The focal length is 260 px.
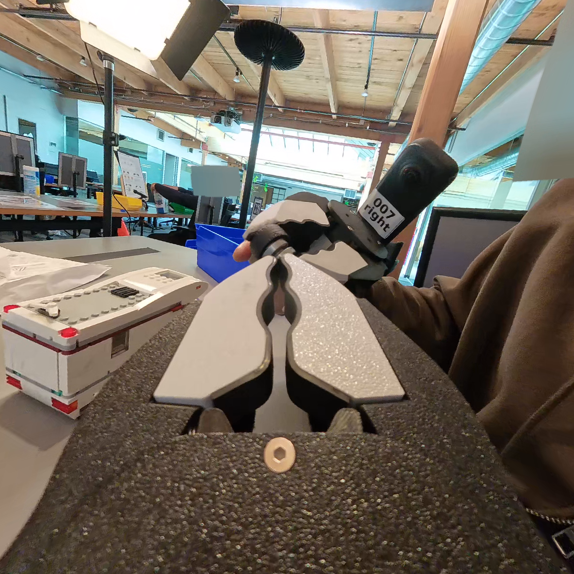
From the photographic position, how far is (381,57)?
374.3 centimetres

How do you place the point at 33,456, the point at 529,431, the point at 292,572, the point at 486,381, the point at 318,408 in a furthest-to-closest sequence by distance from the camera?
the point at 486,381
the point at 529,431
the point at 33,456
the point at 318,408
the point at 292,572

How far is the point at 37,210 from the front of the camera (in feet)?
4.780

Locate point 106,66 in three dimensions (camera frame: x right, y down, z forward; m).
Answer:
(-0.479, -0.584, 0.659)

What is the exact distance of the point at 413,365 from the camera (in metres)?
0.073

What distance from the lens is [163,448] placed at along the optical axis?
51mm

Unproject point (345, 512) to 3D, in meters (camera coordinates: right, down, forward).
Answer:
(0.010, 0.037, 0.044)

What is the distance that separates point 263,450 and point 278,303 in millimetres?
169

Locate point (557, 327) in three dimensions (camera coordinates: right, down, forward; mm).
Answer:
(197, 29, 196)

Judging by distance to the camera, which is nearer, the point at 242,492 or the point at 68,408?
the point at 242,492

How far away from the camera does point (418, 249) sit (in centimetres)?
326.2

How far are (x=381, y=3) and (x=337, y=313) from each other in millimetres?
2519

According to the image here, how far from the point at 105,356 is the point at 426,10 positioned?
8.203 feet

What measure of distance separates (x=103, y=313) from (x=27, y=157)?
283.9cm

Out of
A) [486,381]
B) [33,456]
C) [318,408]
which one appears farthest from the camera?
[486,381]

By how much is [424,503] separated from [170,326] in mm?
76

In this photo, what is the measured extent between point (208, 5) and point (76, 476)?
3.007ft

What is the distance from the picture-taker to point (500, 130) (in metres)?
3.423

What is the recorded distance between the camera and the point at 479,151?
151.49 inches

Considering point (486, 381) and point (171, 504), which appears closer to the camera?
point (171, 504)

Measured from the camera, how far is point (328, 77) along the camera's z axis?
4.097 meters

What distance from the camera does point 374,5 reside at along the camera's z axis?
1677 millimetres

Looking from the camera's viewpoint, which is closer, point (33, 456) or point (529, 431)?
point (33, 456)
